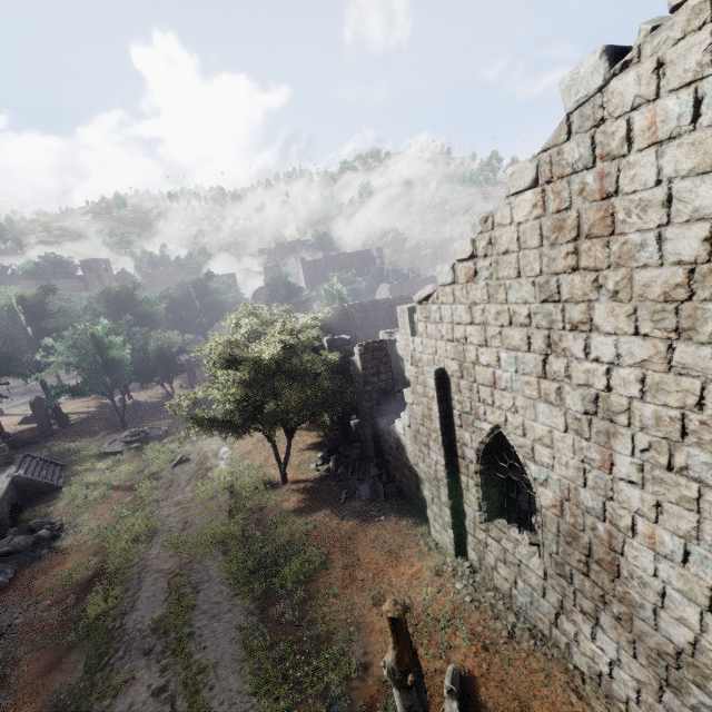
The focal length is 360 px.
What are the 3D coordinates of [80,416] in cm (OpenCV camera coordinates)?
(-2719, 599, 3516)

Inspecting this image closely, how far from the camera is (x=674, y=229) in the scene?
4289 millimetres

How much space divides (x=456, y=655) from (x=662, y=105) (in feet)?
34.3

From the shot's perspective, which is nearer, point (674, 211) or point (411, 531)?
point (674, 211)

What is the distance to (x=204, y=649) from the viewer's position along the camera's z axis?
30.0 ft

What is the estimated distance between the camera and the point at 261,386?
13.6m

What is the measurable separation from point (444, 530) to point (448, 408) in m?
4.08

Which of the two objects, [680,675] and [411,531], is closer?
[680,675]

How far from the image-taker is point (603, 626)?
6621 millimetres

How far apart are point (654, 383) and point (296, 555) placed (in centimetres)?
1088

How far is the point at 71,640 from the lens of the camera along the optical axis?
33.3ft

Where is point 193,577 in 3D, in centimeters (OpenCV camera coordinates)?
(-536, 730, 1170)

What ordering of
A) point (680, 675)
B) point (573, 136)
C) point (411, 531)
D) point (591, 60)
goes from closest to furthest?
point (591, 60) < point (573, 136) < point (680, 675) < point (411, 531)

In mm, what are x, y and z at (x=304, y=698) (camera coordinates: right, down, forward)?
(-1118, 7395, 7695)

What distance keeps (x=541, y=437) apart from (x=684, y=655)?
3.57 m

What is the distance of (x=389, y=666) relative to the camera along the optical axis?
5168 millimetres

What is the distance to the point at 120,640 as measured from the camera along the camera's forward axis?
9.81 metres

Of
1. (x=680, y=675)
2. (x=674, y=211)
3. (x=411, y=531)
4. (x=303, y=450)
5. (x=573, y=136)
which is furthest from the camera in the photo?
(x=303, y=450)

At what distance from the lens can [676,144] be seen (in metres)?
4.07

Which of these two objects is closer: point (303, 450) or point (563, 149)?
point (563, 149)

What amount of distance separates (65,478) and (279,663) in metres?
20.1

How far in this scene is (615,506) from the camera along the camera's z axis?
586 centimetres

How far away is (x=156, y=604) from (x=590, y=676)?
37.7 feet
